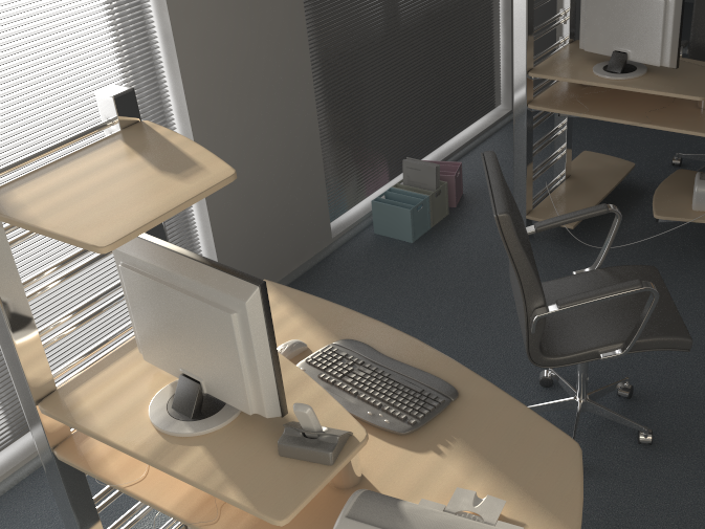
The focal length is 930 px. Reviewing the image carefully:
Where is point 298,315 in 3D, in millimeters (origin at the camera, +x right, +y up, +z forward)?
(-174, -165, 2994)

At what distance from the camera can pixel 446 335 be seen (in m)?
4.09

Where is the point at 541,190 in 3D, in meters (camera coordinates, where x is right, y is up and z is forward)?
(1.07, 0.42, 5.25)

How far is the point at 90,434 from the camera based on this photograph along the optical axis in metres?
2.33

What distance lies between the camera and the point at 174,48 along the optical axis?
12.2 feet

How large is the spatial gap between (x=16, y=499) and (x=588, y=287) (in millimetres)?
2233

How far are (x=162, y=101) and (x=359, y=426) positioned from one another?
2046 millimetres

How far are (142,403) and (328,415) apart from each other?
0.49m

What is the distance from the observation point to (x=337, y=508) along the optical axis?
2.23 metres

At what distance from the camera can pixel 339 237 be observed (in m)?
4.92

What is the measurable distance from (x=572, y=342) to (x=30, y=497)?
6.70 feet

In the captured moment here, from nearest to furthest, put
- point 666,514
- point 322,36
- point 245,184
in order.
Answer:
point 666,514, point 245,184, point 322,36

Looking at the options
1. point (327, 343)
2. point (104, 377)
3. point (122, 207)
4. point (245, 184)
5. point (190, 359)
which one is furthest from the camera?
point (245, 184)

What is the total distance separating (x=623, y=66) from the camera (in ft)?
13.7

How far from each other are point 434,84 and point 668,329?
280cm

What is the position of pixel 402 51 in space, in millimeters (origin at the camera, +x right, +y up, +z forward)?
(278, 1167, 5123)

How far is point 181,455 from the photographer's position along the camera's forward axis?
2.22 m

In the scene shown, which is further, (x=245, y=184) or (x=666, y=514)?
(x=245, y=184)

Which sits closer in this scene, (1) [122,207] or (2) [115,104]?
(1) [122,207]

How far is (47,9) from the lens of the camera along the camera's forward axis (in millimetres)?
3294

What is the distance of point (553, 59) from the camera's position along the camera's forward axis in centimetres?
447

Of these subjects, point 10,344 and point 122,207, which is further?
point 10,344

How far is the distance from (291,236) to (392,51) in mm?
1218
